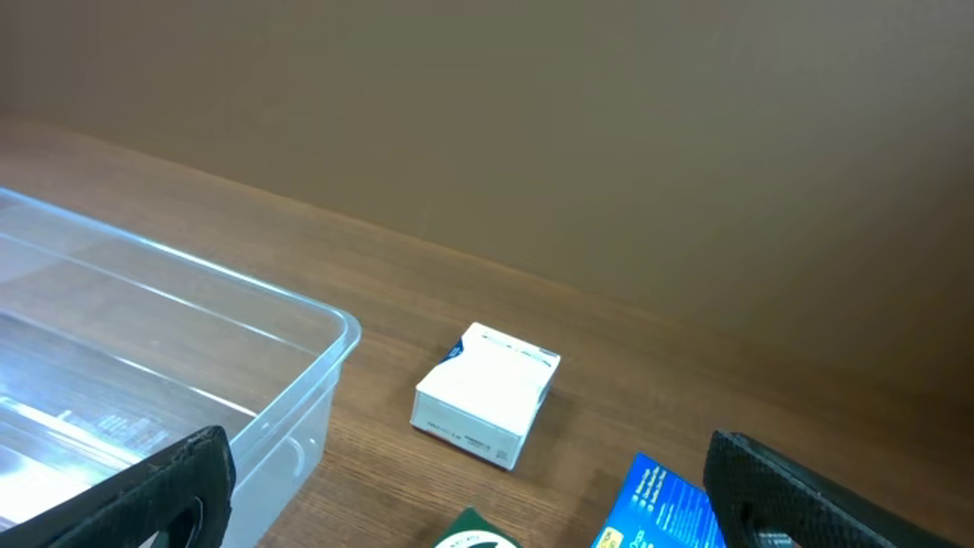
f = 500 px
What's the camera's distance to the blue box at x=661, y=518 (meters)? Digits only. 0.286
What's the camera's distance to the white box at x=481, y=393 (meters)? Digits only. 0.345
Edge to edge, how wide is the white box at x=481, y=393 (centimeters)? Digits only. 7.9
